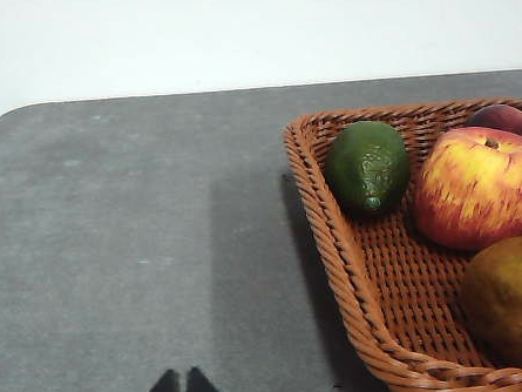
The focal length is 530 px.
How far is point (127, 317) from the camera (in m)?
0.33
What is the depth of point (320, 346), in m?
0.29
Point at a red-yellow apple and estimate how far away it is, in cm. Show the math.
Pixel: (481, 188)
Edges: (468, 249), (493, 129)
Span in pixels = sqrt((493 - 468)^2 + (249 - 129)^2) = 123 px
Real span: about 7.4 cm
Depth = focal length * real span / span in pixels = 530 * 7.4 / 123 = 31.9 cm
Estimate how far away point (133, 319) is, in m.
0.32
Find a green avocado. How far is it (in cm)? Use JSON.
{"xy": [366, 170], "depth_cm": 34.7}
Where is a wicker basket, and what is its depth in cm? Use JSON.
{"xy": [392, 279], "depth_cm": 31.8}
